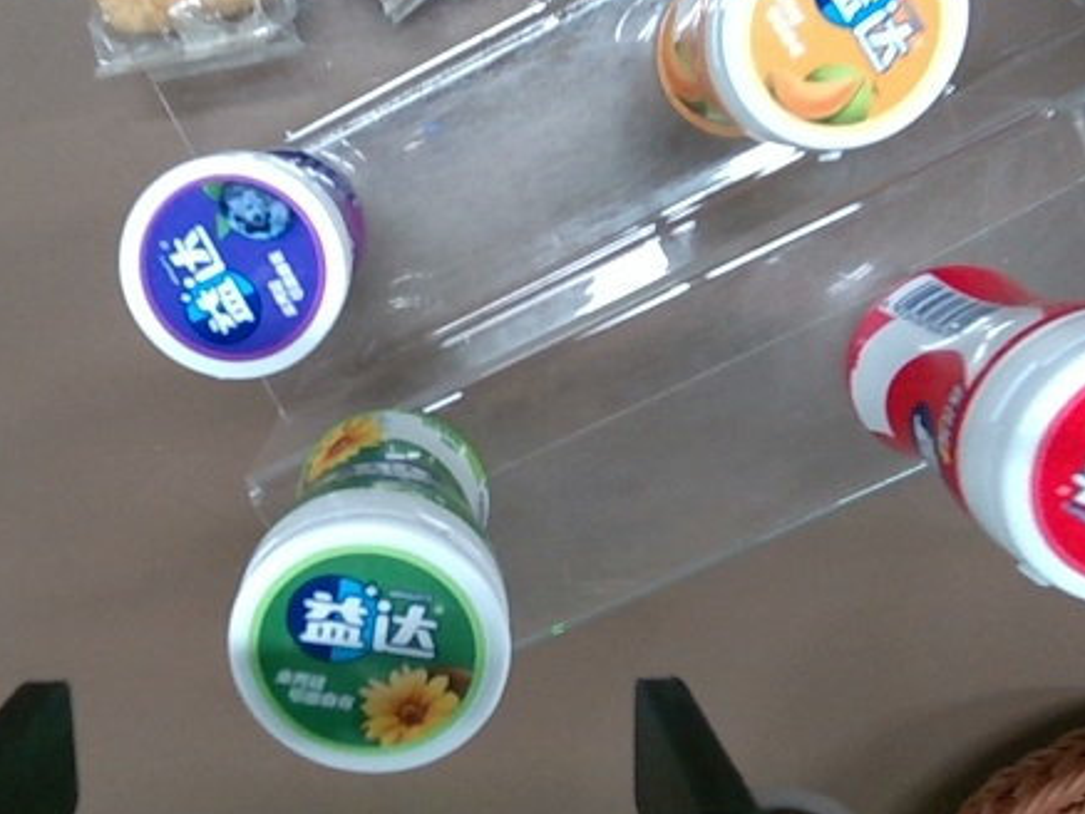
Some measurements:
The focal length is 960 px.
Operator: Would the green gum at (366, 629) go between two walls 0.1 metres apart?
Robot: Yes.
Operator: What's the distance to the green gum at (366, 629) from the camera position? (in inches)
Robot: About 7.2 inches.
